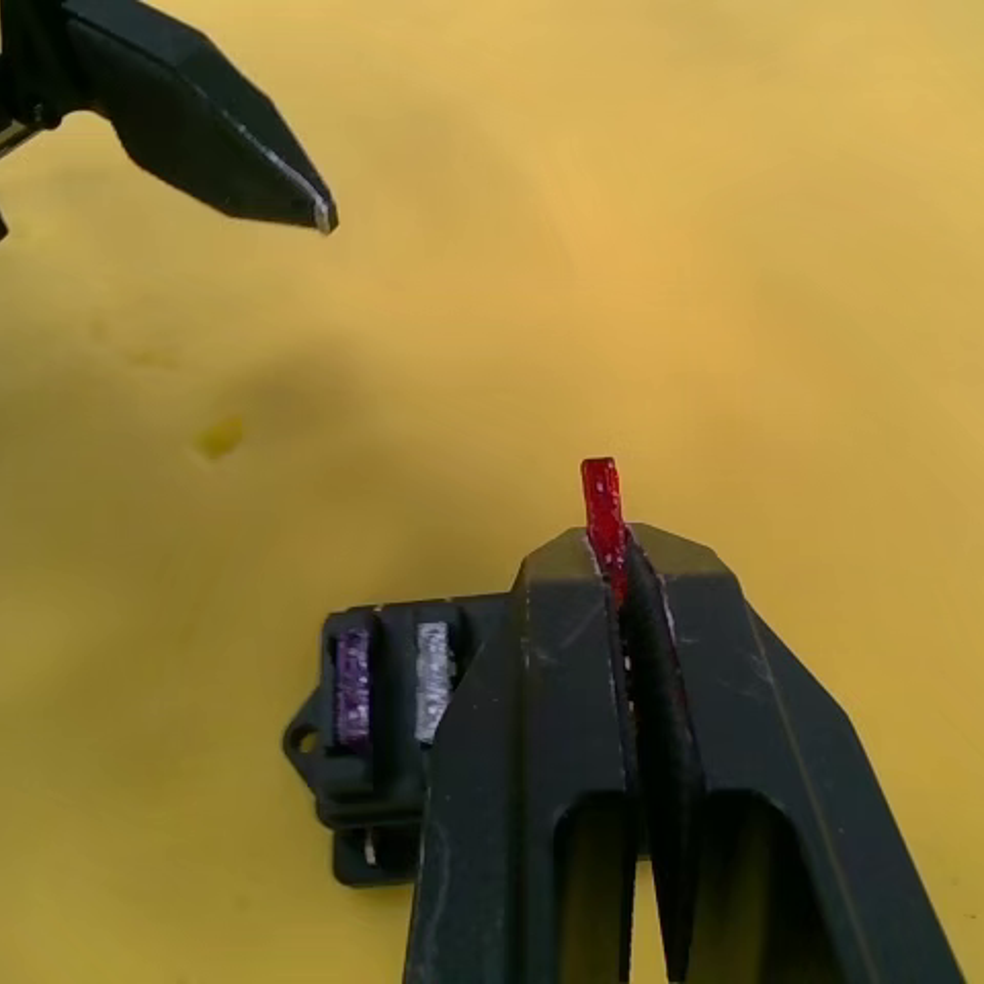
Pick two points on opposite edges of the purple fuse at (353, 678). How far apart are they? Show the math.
Actual size: about 1.9 cm
Edges: (353, 630), (353, 749)
Size in the image = 749 - 630 = 119 px
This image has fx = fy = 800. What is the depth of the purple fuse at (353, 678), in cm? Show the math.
Distance from the camera = focal length * actual size / size in the image = 800 * 1.9 / 119 = 12.8 cm
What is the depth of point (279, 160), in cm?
12.2
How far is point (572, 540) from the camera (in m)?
0.094
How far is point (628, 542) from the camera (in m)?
0.093
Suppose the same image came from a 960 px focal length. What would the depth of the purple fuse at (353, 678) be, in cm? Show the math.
Distance from the camera = focal length * actual size / size in the image = 960 * 1.9 / 119 = 15.3 cm
